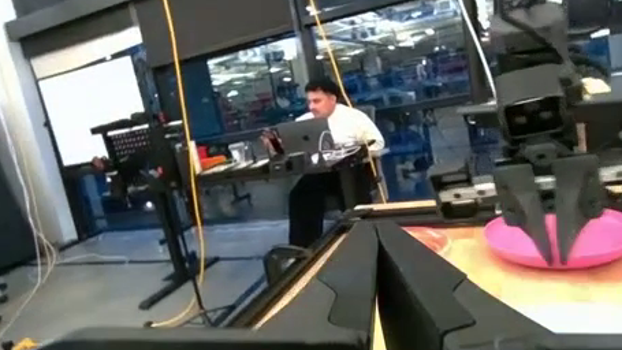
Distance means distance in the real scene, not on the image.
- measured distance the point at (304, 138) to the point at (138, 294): 148 centimeters
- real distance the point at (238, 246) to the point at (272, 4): 181 centimeters
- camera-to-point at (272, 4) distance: 326 centimeters
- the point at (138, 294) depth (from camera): 280 centimeters
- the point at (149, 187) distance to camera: 222 centimeters
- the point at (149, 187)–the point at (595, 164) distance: 216 centimeters
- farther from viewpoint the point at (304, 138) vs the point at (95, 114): the point at (95, 114)
